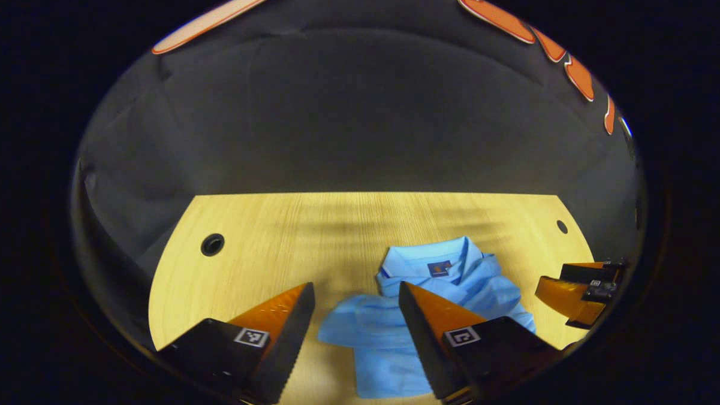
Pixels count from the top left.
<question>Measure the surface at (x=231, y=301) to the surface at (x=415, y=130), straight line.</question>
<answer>About 39.3 cm.</answer>
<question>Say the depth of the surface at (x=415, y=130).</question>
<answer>It's 24.8 cm away.</answer>
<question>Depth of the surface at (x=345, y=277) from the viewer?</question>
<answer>25.2 cm or so.</answer>
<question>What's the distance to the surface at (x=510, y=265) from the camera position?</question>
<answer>The depth is 25.8 cm.</answer>
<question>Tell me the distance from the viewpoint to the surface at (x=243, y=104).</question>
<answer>It's roughly 18.3 cm from the lens.</answer>
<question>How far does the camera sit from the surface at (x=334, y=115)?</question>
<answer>The surface at (x=334, y=115) sits about 22.0 cm away.</answer>
